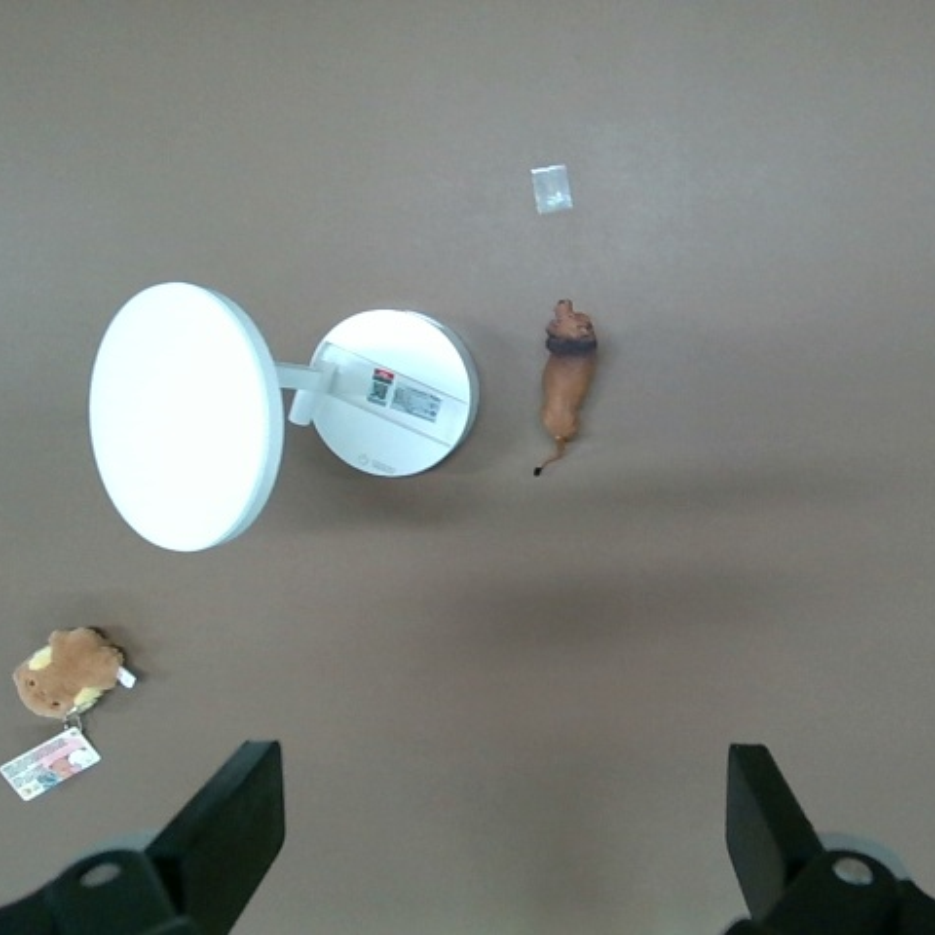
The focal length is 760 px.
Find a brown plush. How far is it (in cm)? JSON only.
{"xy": [63, 680], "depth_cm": 59.2}
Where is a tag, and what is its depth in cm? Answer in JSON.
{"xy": [67, 754], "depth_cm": 63.8}
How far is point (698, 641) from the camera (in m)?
0.580
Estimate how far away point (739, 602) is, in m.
0.572
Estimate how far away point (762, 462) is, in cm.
55.0
